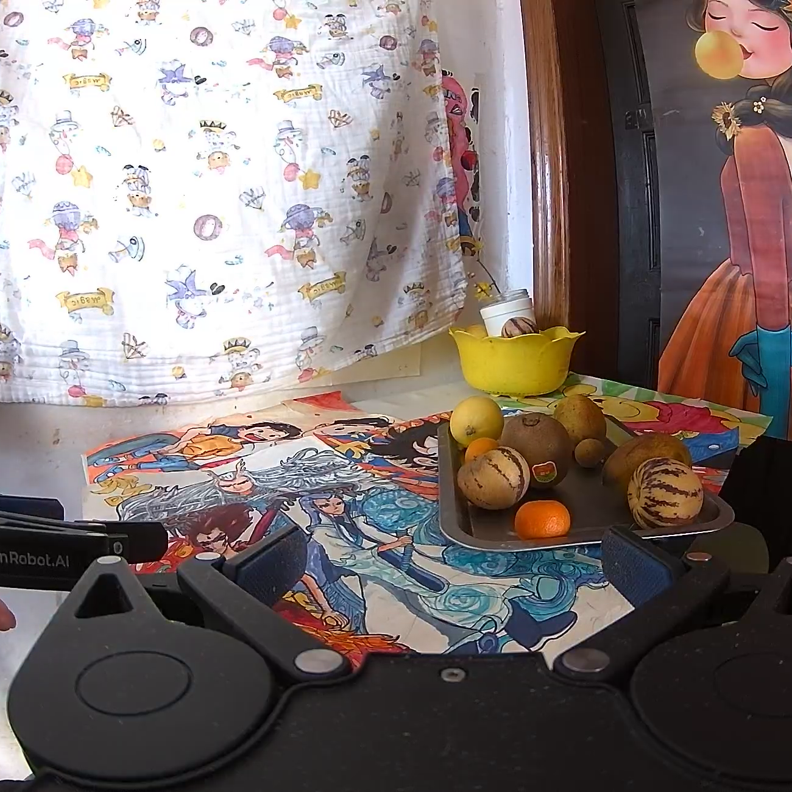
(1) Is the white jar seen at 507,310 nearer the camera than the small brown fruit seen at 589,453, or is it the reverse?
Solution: Depth-wise, of the white jar seen at 507,310 and the small brown fruit seen at 589,453, the nearer is the small brown fruit.
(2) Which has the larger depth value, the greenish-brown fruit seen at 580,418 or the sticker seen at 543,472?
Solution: Between the greenish-brown fruit seen at 580,418 and the sticker seen at 543,472, the greater distance from the camera belongs to the greenish-brown fruit.
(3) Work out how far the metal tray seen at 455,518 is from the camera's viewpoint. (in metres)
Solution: The camera sees the metal tray seen at 455,518 at a depth of 0.284 m.
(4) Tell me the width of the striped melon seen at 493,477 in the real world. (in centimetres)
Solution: Width-wise, the striped melon seen at 493,477 comes in at 4.9 cm.
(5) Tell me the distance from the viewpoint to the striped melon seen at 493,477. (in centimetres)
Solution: From the lens, the striped melon seen at 493,477 is about 31.1 cm away.
